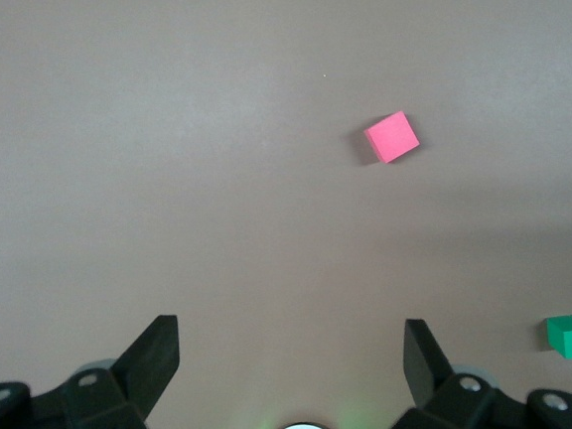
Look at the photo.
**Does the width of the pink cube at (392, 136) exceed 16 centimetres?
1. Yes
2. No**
2

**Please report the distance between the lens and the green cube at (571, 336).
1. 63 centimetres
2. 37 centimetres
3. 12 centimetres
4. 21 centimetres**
1

